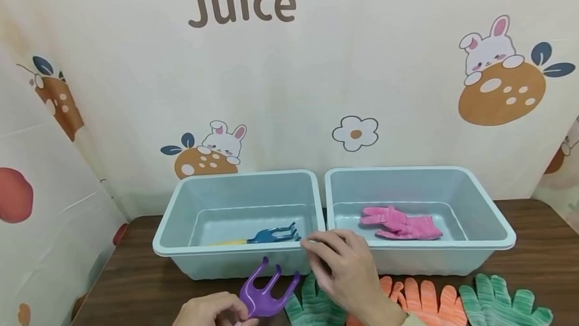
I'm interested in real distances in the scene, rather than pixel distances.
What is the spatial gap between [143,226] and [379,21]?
0.679 meters

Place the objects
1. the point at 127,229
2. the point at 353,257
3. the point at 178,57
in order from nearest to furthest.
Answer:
the point at 353,257 < the point at 178,57 < the point at 127,229

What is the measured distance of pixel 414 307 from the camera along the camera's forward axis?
1.681 ft

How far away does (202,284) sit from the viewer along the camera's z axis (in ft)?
1.932

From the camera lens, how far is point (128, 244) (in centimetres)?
67.3

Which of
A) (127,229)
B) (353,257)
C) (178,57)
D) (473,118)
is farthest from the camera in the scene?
(127,229)

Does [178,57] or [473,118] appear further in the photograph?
[473,118]

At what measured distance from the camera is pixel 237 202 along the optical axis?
68.7cm

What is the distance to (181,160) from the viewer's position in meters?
0.615

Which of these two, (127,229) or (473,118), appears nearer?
(473,118)

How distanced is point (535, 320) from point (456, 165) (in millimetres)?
316

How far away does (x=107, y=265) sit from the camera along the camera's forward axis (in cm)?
62.7

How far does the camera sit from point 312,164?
2.057 ft

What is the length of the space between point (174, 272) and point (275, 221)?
24.6 centimetres

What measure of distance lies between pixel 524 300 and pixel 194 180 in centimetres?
65.7

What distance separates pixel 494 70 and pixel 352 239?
0.396 metres

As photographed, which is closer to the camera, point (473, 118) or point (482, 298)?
point (482, 298)

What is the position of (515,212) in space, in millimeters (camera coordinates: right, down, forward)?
(528, 130, 704)

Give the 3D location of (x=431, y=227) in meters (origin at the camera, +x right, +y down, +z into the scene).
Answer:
(0.300, 0.153, 0.637)

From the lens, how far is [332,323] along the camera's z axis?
495mm

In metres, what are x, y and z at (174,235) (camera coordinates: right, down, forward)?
(-0.215, 0.151, 0.555)

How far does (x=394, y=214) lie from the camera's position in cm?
66.7

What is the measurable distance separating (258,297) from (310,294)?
0.138m
